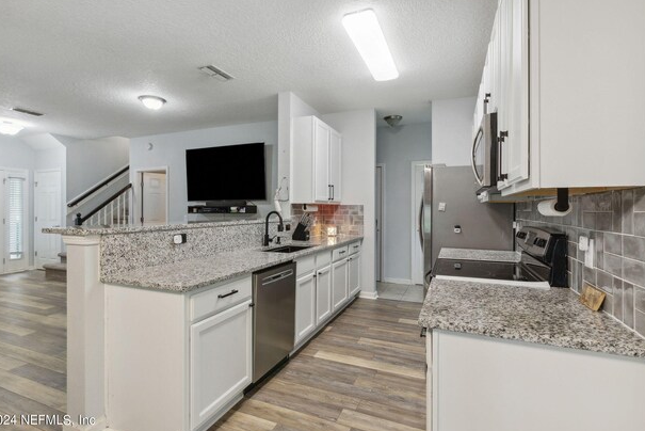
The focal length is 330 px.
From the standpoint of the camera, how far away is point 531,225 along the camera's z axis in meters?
2.20

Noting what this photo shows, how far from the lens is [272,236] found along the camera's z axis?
3455 mm

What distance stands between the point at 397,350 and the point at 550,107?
235cm

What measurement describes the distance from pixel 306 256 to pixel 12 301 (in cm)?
419

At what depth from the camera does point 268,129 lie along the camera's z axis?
5.32 meters

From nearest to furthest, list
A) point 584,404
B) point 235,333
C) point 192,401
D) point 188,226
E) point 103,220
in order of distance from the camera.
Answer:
point 584,404 → point 192,401 → point 235,333 → point 188,226 → point 103,220

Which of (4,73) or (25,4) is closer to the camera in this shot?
(25,4)

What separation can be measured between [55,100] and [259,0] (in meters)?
3.60

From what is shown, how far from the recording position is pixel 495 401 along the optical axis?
1.08 meters

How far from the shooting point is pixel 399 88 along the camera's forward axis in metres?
3.65

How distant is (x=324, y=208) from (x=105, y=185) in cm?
488

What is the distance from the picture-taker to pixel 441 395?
1.15 metres

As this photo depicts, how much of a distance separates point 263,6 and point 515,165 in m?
1.94

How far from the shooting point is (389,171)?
211 inches

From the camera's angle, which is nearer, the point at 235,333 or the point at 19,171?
the point at 235,333

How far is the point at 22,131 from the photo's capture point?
229 inches

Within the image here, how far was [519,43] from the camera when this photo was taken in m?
1.08

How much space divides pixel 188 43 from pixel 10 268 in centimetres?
628

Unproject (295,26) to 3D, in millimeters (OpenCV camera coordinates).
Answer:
(-198, -1397, 2418)

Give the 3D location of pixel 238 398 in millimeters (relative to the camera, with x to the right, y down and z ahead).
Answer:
(-520, 1125, 2033)

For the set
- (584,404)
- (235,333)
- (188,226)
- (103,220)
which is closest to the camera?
(584,404)

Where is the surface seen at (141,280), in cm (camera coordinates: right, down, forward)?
(-93, 33, 168)

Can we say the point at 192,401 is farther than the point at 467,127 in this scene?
No
